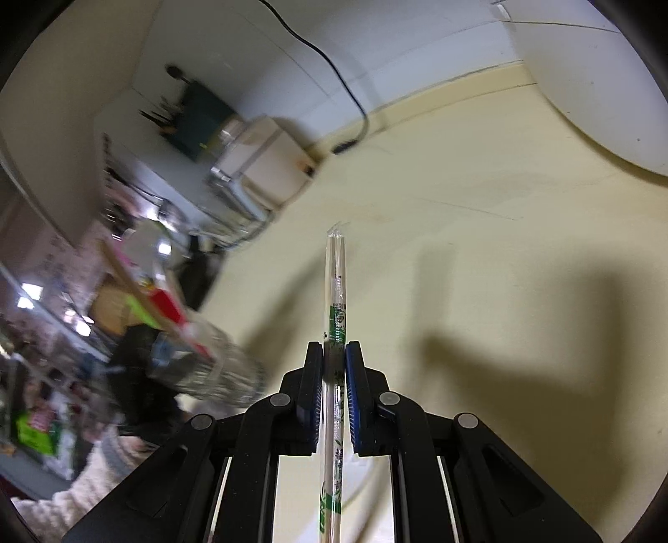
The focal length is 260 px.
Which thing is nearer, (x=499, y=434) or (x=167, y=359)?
(x=499, y=434)

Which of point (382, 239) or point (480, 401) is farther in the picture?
point (382, 239)

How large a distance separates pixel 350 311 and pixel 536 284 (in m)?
0.159

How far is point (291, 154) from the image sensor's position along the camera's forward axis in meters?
0.506

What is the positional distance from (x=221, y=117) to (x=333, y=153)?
307mm

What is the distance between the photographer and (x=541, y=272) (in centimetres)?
12.8

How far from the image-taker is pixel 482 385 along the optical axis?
12.1 centimetres

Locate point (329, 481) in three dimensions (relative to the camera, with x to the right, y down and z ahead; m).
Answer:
(0.000, 0.082, 0.085)

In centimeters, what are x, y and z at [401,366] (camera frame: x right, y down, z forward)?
(4.9, 5.6, 16.7)

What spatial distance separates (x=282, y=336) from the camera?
11.17 inches

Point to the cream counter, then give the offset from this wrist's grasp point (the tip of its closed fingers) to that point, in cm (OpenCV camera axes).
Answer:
[459,209], offset (12.0, -10.8, 8.2)

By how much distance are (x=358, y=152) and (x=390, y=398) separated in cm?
50.0

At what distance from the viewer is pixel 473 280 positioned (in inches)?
6.49

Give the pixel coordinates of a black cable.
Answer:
(334,71)

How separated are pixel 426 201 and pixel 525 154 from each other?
5.06 inches

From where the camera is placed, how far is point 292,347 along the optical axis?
25.9 centimetres

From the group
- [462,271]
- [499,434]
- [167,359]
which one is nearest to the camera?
[499,434]

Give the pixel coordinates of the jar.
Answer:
[217, 372]

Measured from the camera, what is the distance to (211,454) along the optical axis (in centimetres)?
6.0

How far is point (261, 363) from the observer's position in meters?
0.278
